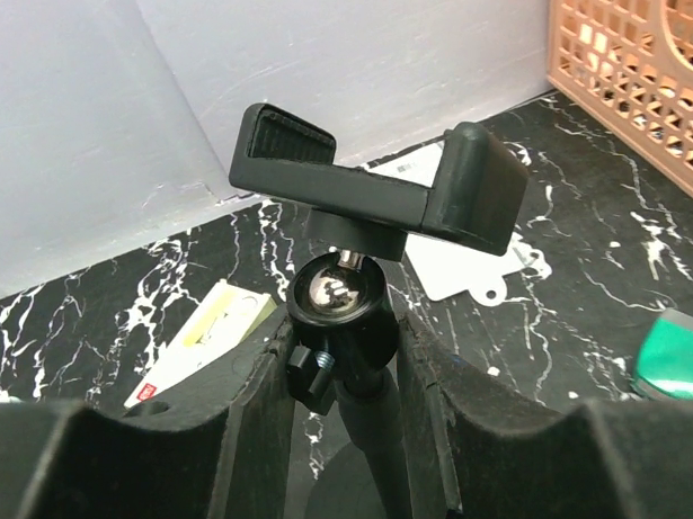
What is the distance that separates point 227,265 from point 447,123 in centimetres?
26.3

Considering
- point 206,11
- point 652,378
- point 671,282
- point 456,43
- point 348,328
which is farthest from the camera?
point 456,43

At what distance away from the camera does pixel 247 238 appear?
0.465 metres

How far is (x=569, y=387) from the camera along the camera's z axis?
29.4cm

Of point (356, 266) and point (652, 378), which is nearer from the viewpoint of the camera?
point (356, 266)

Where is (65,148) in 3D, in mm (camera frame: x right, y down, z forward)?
(-247, -98, 431)

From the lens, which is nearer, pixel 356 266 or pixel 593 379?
pixel 356 266

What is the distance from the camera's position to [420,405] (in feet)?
0.318

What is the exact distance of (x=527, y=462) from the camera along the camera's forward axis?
45 mm

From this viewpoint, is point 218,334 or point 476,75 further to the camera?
point 476,75

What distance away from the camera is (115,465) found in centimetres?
4.3

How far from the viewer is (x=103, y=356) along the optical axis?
0.415 metres

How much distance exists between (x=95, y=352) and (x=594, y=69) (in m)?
0.502

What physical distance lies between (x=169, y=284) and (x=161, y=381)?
13.7 centimetres

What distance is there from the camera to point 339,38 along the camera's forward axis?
0.419 m

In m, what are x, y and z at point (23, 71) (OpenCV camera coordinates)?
(-0.253, -0.148, 0.383)

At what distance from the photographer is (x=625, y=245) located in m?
0.347

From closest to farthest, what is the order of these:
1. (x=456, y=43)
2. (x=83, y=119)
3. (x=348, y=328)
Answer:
(x=348, y=328)
(x=83, y=119)
(x=456, y=43)

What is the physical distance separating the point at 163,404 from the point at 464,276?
1.027 feet

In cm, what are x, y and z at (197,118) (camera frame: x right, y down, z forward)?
(-13.3, -12.6, 43.8)

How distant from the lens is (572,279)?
341mm

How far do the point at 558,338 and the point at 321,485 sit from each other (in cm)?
17.7

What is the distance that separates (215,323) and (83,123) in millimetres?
219
